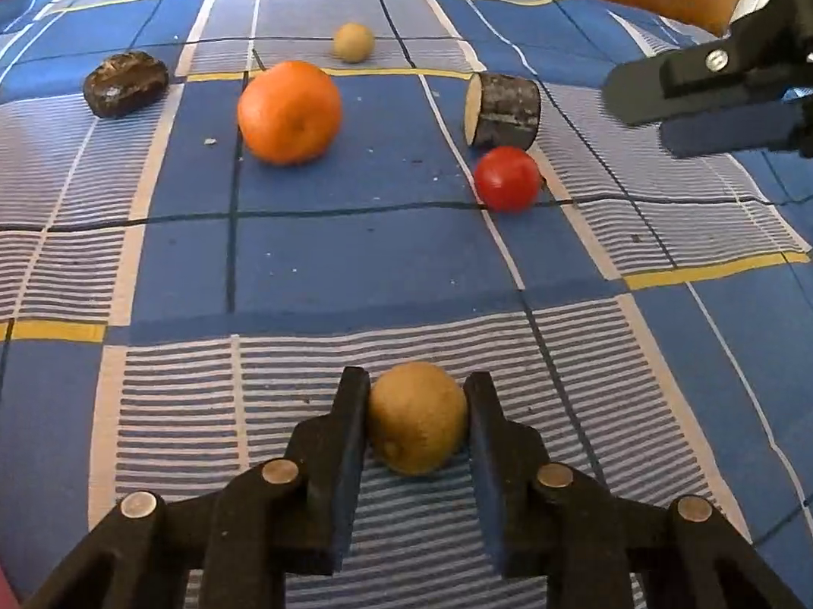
distance the small tan ball @ x=354, y=43 and the blue checked cloth @ x=341, y=265
Use cm. A rough figure will do. Just the number.
15
The small red fruit @ x=508, y=178 width (cm)? A rough figure will do. Just the number.
3
Calculate the distance from the round tan-brown fruit @ x=417, y=428 to the dark brown fruit @ x=126, y=83. Use cm. A rough figure will do. Just the number.
19
What's the depth to the small tan ball @ x=354, y=43 (cm)? A rough figure will do. Just the number.
24
Estimate the camera's range to the blue checked cloth @ x=341, y=265. Use cm. A rough figure will do. Just the number.
15
